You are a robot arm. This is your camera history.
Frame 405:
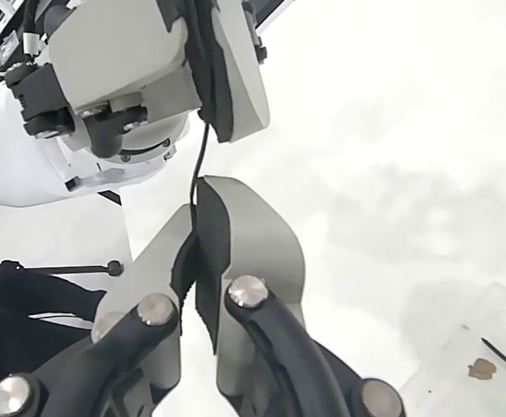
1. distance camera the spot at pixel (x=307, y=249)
That's 32.3 cm.
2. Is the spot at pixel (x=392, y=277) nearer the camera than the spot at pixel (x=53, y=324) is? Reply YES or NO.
YES
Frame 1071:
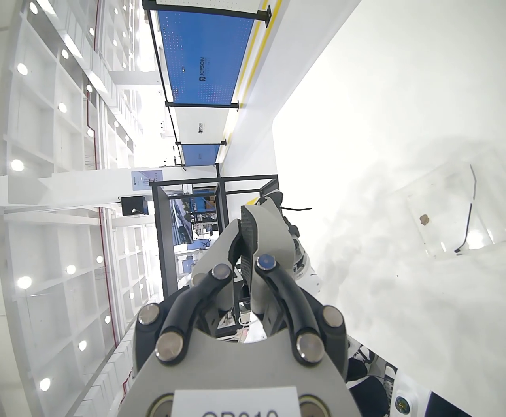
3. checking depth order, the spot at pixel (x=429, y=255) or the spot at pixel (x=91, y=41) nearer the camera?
The spot at pixel (x=429, y=255) is closer to the camera.
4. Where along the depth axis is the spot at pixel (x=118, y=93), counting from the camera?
That's 372.0 cm.
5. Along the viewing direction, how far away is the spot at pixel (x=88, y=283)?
That's 322.8 cm.
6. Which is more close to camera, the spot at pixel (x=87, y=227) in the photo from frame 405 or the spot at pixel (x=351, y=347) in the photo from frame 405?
Pretty sure it's the spot at pixel (x=351, y=347) in the photo from frame 405.
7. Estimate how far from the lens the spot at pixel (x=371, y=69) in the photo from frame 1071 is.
Around 28.3 cm.
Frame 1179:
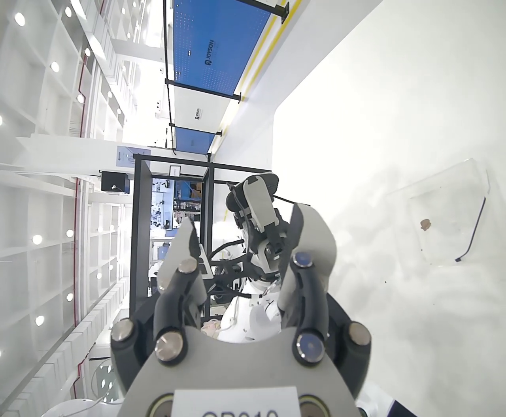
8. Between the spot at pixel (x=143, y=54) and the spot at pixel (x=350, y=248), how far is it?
478.3 cm
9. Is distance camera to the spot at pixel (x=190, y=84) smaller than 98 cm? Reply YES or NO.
NO
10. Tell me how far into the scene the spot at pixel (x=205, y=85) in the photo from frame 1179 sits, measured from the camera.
Looks like 243.6 cm.
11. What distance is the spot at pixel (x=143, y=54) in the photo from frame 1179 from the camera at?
332.8 cm from the camera.
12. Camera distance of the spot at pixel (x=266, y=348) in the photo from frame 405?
The depth is 7.8 cm.
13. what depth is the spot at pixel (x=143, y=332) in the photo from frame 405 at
Its depth is about 7.7 cm.
